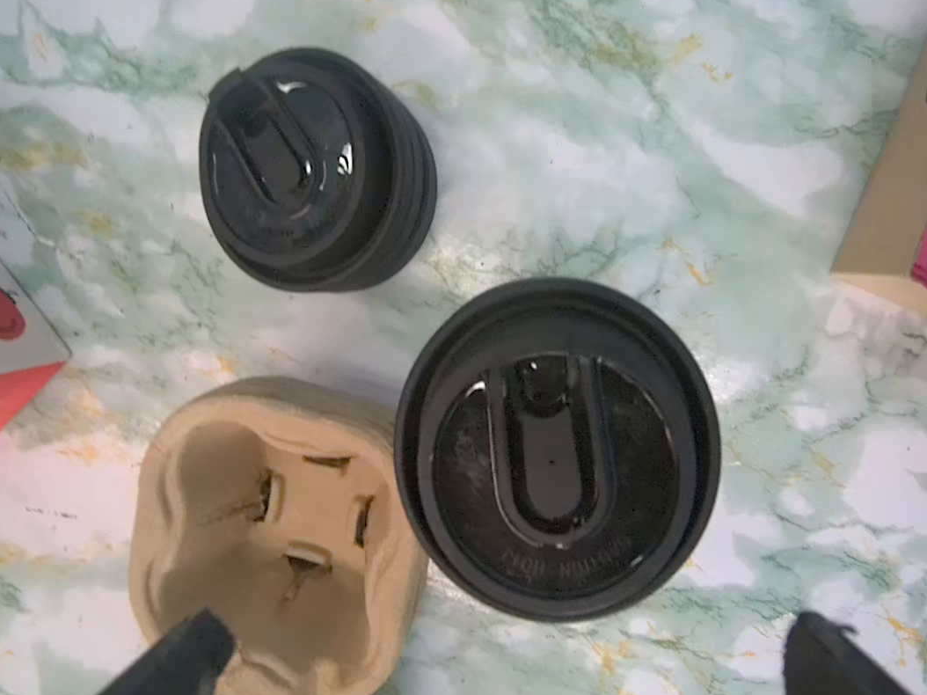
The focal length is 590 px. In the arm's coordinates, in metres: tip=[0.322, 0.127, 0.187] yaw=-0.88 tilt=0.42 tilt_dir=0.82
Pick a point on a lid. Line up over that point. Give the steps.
Lid: pixel (558, 426)
Where the gripper would land: (502, 513)
Gap right in the image ≈ 0.014 m
Gap up in the image ≈ 0.021 m
Image right, in the arm's axes = (cos(yaw), sin(yaw)) = (cos(-0.88), sin(-0.88)) = (0.637, -0.771)
Image up, in the arm's axes = (-sin(yaw), cos(yaw)) = (0.771, 0.637)
Move = gap right × image right + gap up × image up = 0.014 × (0.637, -0.771) + 0.021 × (0.771, 0.637) = (0.025, 0.003) m
Goal = tip + move = (0.322, 0.127) + (0.025, 0.003) = (0.347, 0.130) m
Distance to move = √(0.025² + 0.003²) = 0.025 m
Lined up to begin with (within 0.02 m)? 0.025 ≥ 0.02, so no
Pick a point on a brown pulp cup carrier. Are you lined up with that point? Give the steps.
Brown pulp cup carrier: pixel (270, 529)
Where the gripper would land: (502, 513)
Gap right in the image ≈ -0.104 m
Gap up in the image ≈ -0.045 m
Image right, in the arm's axes = (cos(yaw), sin(yaw)) = (cos(-0.88), sin(-0.88)) = (0.637, -0.771)
Image up, in the arm's axes = (-sin(yaw), cos(yaw)) = (0.771, 0.637)
Move = gap right × image right + gap up × image up = -0.104 × (0.637, -0.771) + (-0.045) × (0.771, 0.637) = (-0.101, 0.052) m
Goal = tip + move = (0.322, 0.127) + (-0.101, 0.052) = (0.221, 0.179) m
Distance to move = √((-0.101)² + 0.052²) = 0.114 m
Lined up (within 0.02 m)? 0.114 ≥ 0.02, so no
